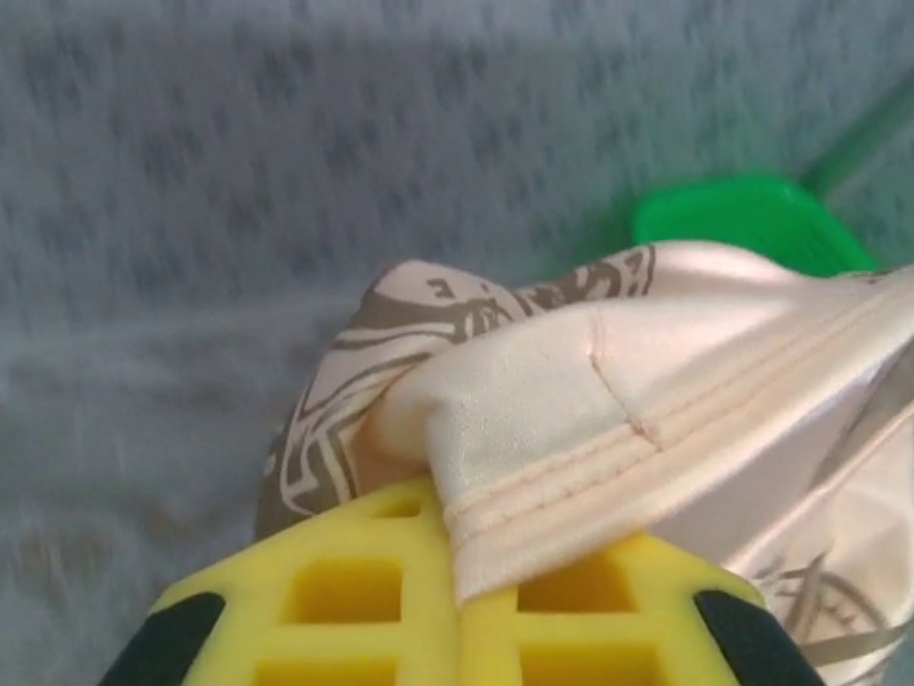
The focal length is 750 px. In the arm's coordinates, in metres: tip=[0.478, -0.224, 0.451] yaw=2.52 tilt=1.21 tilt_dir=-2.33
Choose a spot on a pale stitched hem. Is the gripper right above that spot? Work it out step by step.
Pale stitched hem: at (663, 423)
Where the gripper would land: (453, 514)
Gap right in the image: about 0.016 m
Gap up in the image: about 0.003 m
Image right, in the arm's axes = (cos(yaw), sin(yaw)) = (cos(2.52), sin(2.52)) = (-0.813, 0.582)
Image up, in the arm's axes = (-sin(yaw), cos(yaw)) = (-0.582, -0.813)
Move = gap right * image right + gap up * image up = 0.016 * (-0.813, 0.582) + 0.003 * (-0.582, -0.813) = (-0.015, 0.007) m
Goal = tip + move = (0.478, -0.224) + (-0.015, 0.007) = (0.463, -0.217) m
Length of the move = sqrt((-0.015)^2 + 0.007^2) = 0.017 m
Lined up (within 0.02 m)? 0.017 < 0.02, so yes
